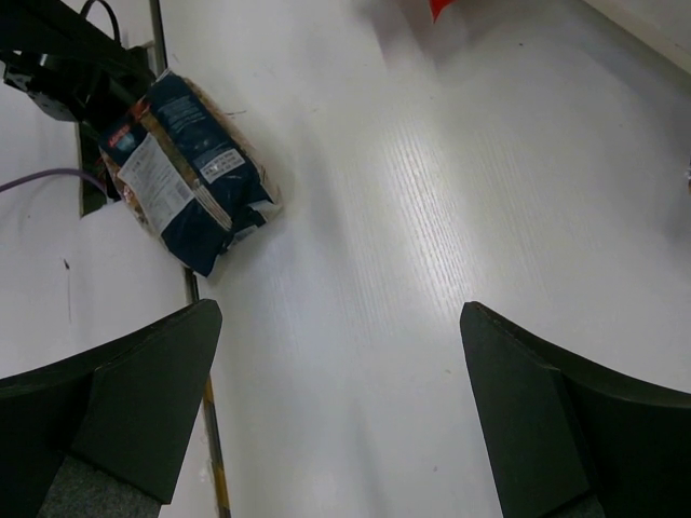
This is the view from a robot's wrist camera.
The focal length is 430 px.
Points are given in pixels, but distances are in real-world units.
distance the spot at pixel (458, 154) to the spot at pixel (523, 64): 114 mm
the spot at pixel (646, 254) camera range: 355 mm
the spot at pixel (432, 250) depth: 398 mm
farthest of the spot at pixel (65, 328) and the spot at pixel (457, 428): the spot at pixel (65, 328)
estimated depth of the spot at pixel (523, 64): 419 mm
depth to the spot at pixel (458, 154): 414 mm
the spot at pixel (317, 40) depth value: 484 mm
